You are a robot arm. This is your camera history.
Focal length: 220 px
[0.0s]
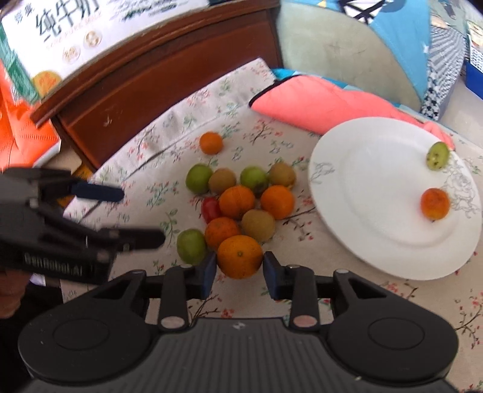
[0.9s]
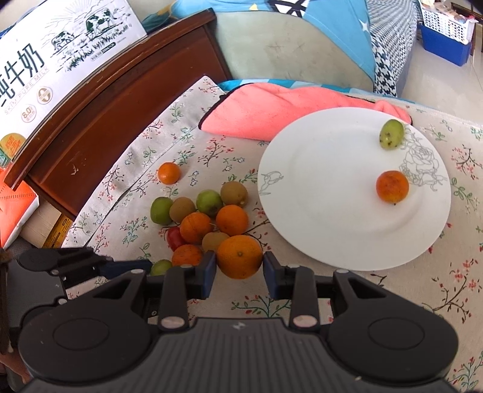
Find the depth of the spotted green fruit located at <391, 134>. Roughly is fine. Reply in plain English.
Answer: Seen from the camera, the spotted green fruit located at <391, 134> lies at a depth of 0.19 m.
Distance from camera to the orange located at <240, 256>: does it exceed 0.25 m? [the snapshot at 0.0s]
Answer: No
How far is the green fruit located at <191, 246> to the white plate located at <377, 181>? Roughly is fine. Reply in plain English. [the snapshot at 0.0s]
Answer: Between the green fruit located at <191, 246> and the white plate located at <377, 181>, the distance is 0.19 m.
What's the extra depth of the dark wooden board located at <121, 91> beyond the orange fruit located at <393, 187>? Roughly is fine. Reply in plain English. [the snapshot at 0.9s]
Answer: The depth offset of the dark wooden board located at <121, 91> relative to the orange fruit located at <393, 187> is 0.15 m.
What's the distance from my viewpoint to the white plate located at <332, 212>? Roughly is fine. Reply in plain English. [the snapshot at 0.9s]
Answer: The estimated depth of the white plate located at <332, 212> from the camera is 0.19 m.
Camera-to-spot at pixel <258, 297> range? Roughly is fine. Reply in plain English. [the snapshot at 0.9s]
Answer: The camera is separated from the spot at pixel <258, 297> by 0.18 m.
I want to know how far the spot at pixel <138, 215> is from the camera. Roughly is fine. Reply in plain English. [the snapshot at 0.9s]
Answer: The camera is separated from the spot at pixel <138, 215> by 0.29 m.
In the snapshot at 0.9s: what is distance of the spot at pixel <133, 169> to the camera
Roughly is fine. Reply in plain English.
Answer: The spot at pixel <133, 169> has a depth from the camera of 0.35 m.
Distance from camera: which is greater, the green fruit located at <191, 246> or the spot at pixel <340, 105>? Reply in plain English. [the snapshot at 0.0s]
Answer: Of the green fruit located at <191, 246> and the spot at pixel <340, 105>, the more remote from the camera is the spot at pixel <340, 105>.
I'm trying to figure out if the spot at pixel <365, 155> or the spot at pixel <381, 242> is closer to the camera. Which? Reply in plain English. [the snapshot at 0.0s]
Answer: Comparing how far the spot at pixel <365, 155> and the spot at pixel <381, 242> are from the camera, the nearer is the spot at pixel <381, 242>.
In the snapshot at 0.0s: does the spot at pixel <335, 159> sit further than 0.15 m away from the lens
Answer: Yes
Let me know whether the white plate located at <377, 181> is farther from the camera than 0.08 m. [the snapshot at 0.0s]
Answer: Yes
